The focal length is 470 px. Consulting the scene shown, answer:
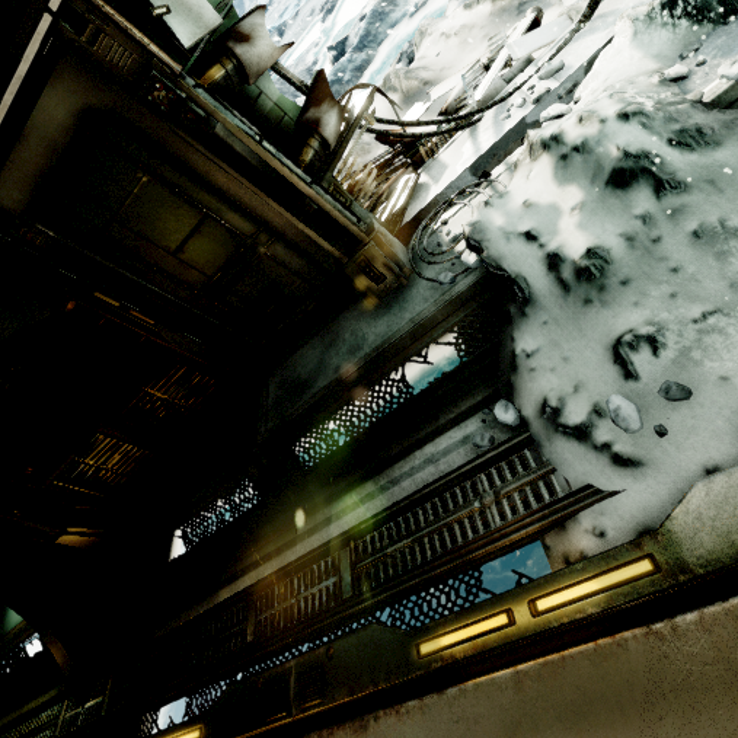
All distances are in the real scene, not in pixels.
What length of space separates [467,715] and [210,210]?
11.8ft

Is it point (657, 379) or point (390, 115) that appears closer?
point (657, 379)

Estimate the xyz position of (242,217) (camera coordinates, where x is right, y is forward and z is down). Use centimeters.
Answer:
(-101, 359, -121)

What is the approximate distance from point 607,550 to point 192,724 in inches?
140

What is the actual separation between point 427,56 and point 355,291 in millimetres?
4295

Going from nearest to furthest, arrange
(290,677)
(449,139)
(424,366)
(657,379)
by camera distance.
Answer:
(657,379), (290,677), (449,139), (424,366)

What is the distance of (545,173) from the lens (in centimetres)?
288

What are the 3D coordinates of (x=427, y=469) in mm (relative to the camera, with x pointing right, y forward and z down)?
(407, 3357, 690)

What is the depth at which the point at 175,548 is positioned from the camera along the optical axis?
278 inches

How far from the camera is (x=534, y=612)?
2.44 metres

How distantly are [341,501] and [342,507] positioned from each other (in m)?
0.06

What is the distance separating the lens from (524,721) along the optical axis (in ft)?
7.63

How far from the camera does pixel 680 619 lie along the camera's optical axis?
6.77ft

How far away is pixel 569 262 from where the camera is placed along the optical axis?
105 inches

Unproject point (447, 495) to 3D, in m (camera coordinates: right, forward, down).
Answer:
(0.51, 3.12, 0.81)

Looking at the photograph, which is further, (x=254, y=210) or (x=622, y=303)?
(x=254, y=210)

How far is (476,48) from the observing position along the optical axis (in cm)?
545

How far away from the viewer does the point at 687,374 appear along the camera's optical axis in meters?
2.31

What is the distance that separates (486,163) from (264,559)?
152 inches

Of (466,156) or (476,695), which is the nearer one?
(476,695)

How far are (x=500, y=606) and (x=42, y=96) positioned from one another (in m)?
4.05

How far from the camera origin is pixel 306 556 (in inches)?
150

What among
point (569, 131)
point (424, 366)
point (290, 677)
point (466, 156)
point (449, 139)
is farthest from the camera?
point (424, 366)
